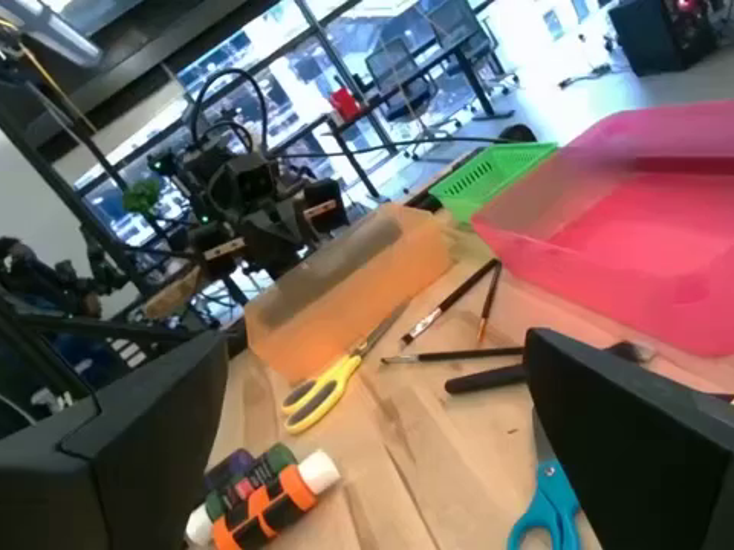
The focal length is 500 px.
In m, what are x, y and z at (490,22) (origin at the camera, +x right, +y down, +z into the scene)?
(1.096, -2.267, 4.496)

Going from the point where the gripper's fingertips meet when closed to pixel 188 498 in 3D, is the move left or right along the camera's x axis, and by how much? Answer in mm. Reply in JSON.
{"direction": "left", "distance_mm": 35}

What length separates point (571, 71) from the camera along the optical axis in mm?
4371

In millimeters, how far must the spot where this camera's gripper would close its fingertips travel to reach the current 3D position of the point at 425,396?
317

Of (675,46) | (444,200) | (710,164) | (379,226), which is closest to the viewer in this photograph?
(710,164)

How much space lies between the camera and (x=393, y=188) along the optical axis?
4.60 meters

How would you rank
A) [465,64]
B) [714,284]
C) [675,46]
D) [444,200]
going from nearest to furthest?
[714,284], [444,200], [675,46], [465,64]

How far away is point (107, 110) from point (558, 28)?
13.285ft

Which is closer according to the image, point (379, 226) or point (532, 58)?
point (379, 226)

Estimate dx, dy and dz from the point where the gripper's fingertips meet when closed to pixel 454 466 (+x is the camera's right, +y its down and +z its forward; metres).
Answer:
(0.053, 0.109, 0.223)

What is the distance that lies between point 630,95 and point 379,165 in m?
2.22

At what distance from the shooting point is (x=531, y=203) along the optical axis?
0.51 metres

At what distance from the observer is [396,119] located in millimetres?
4707

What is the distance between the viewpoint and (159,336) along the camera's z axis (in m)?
0.72

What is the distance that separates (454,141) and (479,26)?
3.317 feet

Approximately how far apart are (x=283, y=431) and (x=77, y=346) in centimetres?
50.0

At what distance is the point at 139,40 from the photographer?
157.04 inches

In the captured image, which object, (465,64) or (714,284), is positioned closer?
(714,284)

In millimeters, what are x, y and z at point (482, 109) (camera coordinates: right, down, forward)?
(1087, -1574, 4782)

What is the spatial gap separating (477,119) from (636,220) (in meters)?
4.72

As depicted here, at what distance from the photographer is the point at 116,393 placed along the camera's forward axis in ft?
0.24

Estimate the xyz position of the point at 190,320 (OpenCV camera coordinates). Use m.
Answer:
(-0.639, 0.162, 1.769)

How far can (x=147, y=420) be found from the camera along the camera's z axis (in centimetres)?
6.9

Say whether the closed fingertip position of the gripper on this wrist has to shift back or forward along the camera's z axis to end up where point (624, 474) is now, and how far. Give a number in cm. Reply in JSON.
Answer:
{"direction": "back", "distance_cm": 3.1}

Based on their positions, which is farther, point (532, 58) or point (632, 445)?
point (532, 58)

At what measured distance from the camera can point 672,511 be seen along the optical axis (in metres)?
0.07

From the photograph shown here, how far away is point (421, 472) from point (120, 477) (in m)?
0.31
